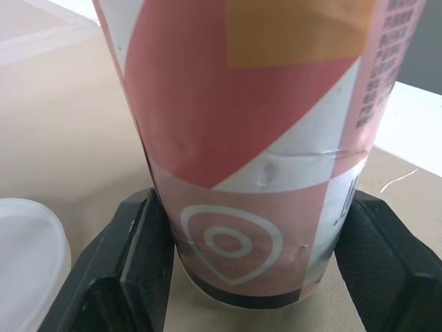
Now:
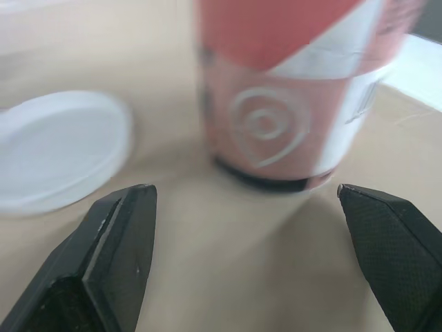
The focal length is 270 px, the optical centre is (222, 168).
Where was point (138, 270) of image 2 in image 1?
on the gripper
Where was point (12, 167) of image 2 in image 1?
out of view
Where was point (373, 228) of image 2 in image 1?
on the gripper
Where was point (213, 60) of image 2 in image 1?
moved
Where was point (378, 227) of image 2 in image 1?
on the gripper
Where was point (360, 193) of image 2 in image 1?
on the gripper
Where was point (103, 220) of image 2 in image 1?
on the gripper
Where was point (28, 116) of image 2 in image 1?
out of view
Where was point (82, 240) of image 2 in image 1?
on the gripper
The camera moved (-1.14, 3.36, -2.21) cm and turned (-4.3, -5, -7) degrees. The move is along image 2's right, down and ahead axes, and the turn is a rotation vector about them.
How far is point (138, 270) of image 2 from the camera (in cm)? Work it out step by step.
In image 1: it moves with the camera, so can't triangulate
Estimated depth ≈ 7.2 cm
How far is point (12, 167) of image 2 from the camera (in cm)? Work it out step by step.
In image 1: out of view, so can't triangulate
Estimated depth ≈ 11.1 cm
